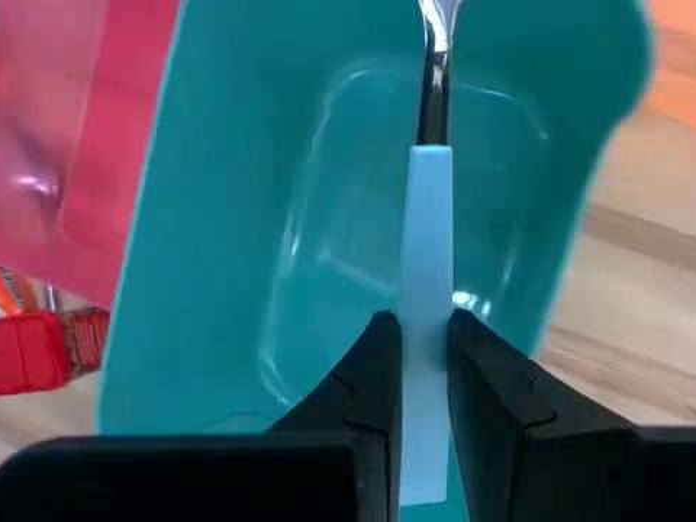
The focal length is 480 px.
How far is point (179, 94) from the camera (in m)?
0.203
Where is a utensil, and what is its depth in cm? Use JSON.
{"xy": [428, 218], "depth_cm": 9.8}
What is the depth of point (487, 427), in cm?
7.4
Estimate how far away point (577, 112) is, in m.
0.234
